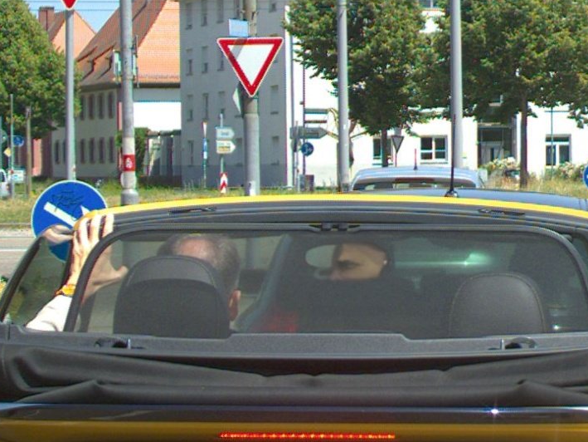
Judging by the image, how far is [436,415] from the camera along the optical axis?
15.5 ft

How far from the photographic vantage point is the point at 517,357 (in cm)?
569

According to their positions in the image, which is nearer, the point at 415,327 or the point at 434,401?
the point at 434,401

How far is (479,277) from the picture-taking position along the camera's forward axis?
5729mm

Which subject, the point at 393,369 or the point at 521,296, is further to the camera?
the point at 521,296

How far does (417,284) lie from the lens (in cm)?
573

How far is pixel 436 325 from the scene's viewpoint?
18.7ft

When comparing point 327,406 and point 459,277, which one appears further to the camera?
point 459,277

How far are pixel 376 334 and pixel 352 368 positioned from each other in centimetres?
89

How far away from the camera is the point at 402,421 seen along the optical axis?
470cm

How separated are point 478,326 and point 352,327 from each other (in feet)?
0.83

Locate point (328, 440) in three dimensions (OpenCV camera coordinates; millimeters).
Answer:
(56, 345, 4516)

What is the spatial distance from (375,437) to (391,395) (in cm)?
19

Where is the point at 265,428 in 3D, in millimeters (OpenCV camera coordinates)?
(-47, 340, 4720)

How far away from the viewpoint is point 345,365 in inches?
194

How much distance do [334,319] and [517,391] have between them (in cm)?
103

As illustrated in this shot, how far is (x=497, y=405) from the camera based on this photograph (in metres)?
4.80

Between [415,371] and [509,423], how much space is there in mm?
1036

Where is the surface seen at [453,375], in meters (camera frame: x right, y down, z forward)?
(0.27, 0.26, 4.89)

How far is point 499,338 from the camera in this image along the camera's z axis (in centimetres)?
571

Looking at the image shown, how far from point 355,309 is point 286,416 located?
103 centimetres
